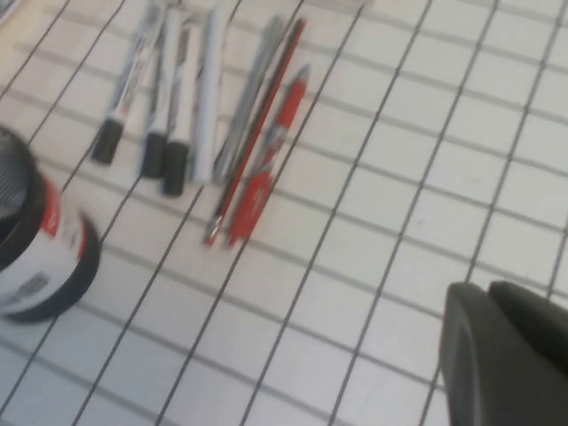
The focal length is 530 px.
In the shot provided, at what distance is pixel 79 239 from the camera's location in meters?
0.341

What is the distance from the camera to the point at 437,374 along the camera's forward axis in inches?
12.63

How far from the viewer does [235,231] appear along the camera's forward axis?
36.4cm

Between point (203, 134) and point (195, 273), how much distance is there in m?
0.103

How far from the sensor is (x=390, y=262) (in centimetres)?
35.1

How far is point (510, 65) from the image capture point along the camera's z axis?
0.398 m

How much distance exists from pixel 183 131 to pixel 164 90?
40mm

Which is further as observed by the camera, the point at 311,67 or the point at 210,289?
the point at 311,67

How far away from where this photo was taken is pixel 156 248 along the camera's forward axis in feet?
1.220

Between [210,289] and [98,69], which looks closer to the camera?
[210,289]

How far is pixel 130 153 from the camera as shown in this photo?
40.4cm

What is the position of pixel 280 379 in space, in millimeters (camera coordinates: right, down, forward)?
(2, 98, 329)

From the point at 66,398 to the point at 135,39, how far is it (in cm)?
28.1

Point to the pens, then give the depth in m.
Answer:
(266, 169), 0.379 m

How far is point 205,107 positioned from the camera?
39.8 cm

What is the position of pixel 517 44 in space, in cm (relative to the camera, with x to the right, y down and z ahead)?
(17.9, -13.0, 40.3)

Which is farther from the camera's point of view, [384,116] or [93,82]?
[93,82]

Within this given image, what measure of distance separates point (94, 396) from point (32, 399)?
0.040 m
